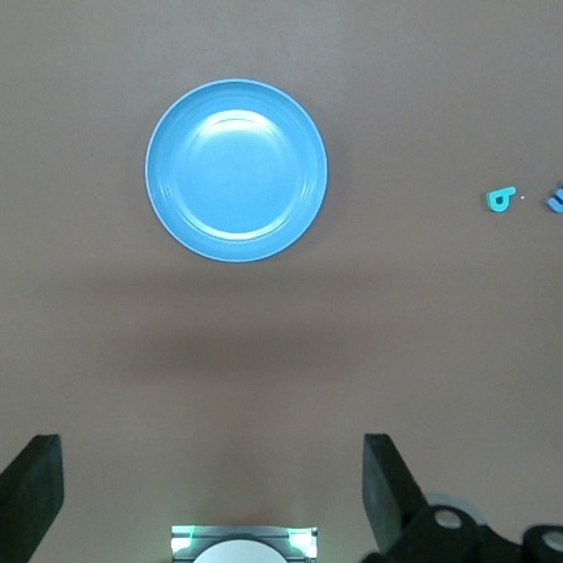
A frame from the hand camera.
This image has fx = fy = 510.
Under 200 millimetres from my fingertips to the blue plate near (235, 157)? True or false? -> false
